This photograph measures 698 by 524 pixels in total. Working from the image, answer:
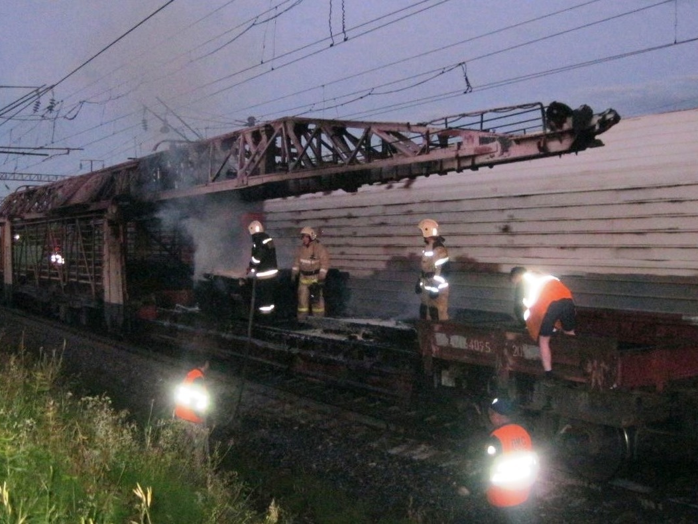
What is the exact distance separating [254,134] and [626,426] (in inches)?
320

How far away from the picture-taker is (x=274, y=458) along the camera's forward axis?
6.89 m

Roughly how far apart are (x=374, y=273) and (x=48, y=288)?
8.53 metres

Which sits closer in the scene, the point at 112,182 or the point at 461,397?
the point at 461,397

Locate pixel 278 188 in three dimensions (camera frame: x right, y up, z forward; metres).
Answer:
(-1.10, 1.16, 11.35)

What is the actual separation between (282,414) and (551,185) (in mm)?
5142

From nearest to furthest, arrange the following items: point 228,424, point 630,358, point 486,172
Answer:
point 630,358 → point 228,424 → point 486,172

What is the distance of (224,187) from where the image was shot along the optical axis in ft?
39.6

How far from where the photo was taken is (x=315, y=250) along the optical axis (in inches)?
434

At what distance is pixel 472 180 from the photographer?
11.8 metres

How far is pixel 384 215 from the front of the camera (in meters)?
13.7

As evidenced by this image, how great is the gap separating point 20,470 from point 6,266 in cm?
1833

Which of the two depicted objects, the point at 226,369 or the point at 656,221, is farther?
the point at 226,369

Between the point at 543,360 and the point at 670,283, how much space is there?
4170 mm

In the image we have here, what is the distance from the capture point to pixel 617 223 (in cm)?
963

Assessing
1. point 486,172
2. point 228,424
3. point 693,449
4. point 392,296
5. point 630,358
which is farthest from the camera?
point 392,296

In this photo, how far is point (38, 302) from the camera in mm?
19570

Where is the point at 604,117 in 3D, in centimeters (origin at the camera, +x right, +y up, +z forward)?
(236, 133, 659)

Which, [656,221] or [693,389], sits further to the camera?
[656,221]

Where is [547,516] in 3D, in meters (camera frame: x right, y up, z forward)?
(1.46, -1.87, 5.26)

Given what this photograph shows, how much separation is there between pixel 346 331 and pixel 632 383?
4726 mm

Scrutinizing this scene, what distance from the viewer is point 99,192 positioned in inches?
636

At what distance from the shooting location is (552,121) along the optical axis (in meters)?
6.98
